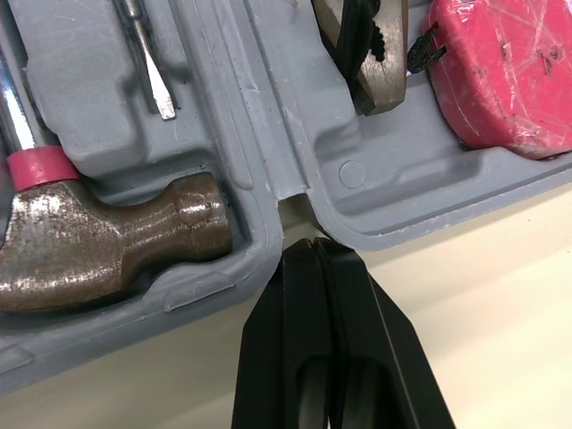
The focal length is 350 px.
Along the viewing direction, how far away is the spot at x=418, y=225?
Its depth is about 9.0cm.
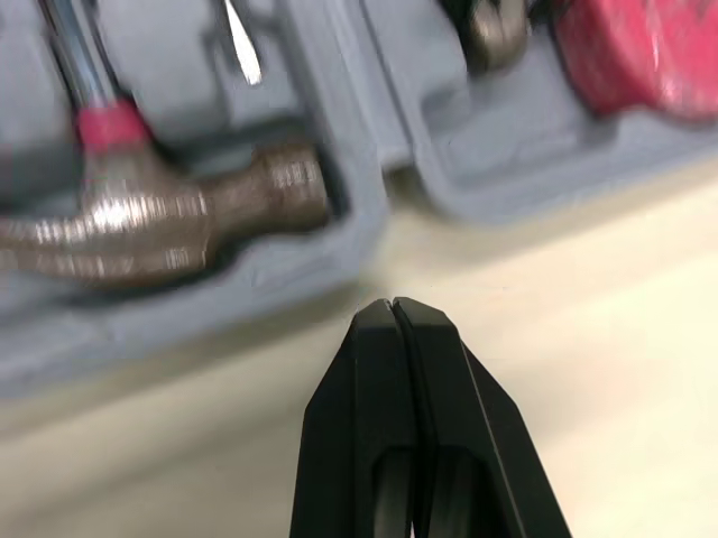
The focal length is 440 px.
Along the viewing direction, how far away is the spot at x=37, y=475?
Its depth is about 9.3cm.
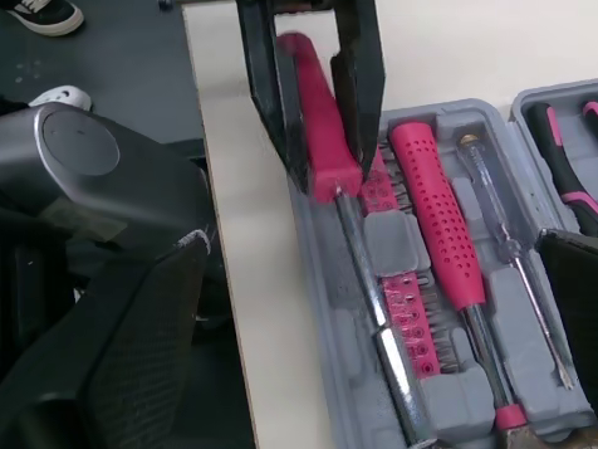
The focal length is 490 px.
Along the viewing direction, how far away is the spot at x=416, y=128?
Its depth is about 25.5cm.
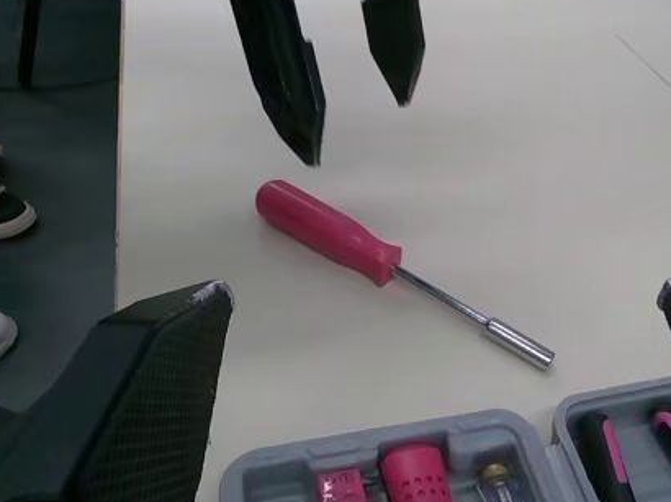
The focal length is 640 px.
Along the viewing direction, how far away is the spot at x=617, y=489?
Its depth is about 22.5cm.
